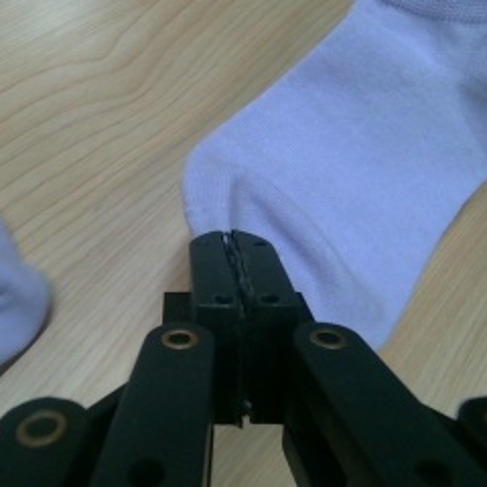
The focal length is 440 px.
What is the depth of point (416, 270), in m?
0.170
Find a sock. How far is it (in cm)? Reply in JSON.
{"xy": [343, 167], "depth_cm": 17.4}
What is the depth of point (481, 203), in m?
0.193
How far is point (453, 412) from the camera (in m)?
0.154
